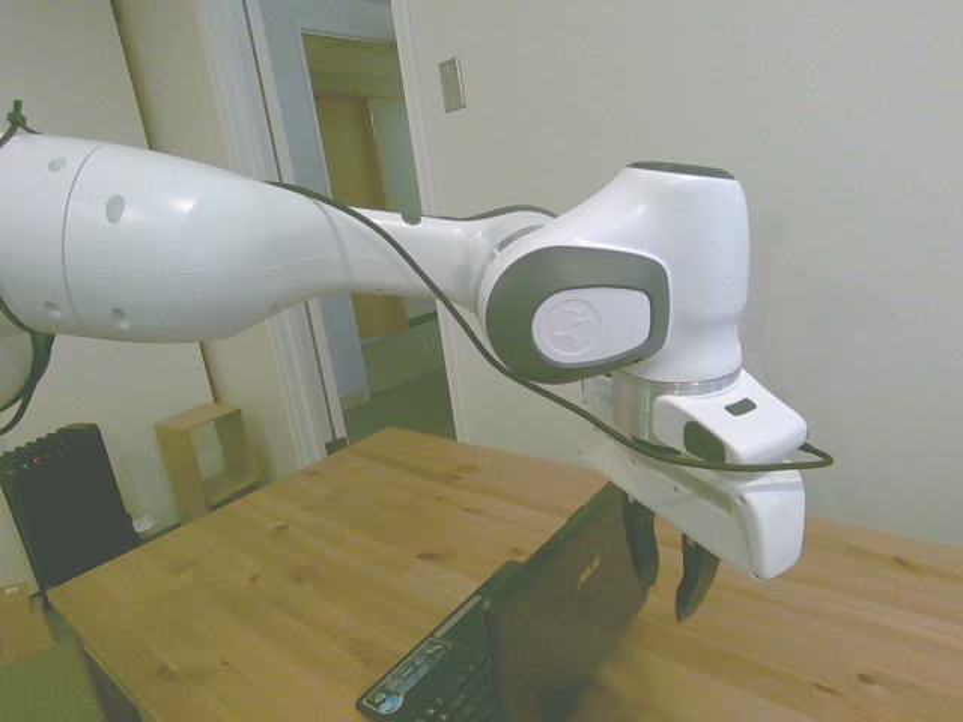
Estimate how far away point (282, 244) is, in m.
0.35
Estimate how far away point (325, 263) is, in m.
0.41
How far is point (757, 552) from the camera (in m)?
0.36
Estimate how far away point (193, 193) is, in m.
0.30
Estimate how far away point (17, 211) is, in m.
0.28
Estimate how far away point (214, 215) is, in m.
0.31
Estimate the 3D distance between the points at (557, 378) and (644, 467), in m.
0.14
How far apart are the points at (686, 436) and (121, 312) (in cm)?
32.9
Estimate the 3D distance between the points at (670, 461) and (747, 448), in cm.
8.3
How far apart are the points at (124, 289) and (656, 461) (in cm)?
35.4
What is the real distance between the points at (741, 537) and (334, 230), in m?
0.33
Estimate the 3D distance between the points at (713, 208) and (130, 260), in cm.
31.1
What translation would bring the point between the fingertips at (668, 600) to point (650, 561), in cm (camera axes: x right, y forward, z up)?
-1.2, 1.2, 2.9
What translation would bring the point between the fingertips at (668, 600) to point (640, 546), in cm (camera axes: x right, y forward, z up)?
-2.4, -0.1, 4.5
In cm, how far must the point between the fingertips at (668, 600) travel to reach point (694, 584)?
6.3
